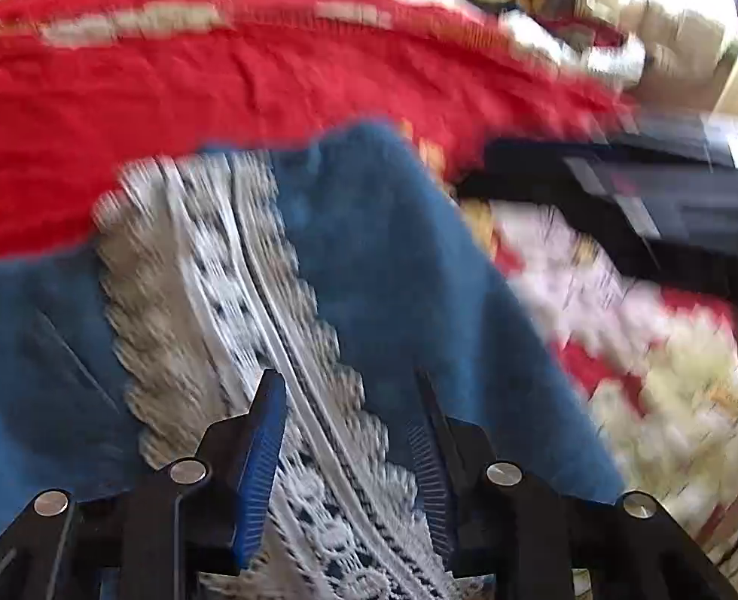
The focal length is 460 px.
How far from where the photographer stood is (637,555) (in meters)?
0.054

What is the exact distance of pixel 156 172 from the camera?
0.565ft

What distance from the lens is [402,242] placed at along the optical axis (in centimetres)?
20.4

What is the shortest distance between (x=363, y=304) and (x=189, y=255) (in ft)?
0.235

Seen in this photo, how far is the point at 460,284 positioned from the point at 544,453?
8.2 centimetres

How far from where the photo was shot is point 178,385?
0.148 metres

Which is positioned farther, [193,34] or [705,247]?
[193,34]

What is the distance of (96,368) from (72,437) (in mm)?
28

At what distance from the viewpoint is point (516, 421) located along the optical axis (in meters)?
0.182

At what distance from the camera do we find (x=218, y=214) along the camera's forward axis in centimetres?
18.0

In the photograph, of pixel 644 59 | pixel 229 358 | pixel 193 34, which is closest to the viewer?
pixel 229 358

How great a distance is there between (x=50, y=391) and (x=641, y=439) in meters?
0.275

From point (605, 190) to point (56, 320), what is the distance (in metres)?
0.191

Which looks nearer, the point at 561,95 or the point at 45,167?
the point at 45,167

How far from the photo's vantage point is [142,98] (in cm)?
27.2

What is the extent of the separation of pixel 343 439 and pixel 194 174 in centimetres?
12.4

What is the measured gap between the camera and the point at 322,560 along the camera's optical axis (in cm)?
12.1

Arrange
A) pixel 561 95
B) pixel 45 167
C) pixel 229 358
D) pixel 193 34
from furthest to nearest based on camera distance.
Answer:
1. pixel 561 95
2. pixel 193 34
3. pixel 45 167
4. pixel 229 358

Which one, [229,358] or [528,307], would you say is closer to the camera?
[229,358]

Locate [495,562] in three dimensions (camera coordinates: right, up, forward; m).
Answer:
(0.021, -0.043, 0.065)

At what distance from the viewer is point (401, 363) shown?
7.03 inches

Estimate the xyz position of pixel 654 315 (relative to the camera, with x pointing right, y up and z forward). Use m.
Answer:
(0.195, -0.013, 0.272)

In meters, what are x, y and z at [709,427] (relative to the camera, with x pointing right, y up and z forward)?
(0.216, -0.084, 0.227)
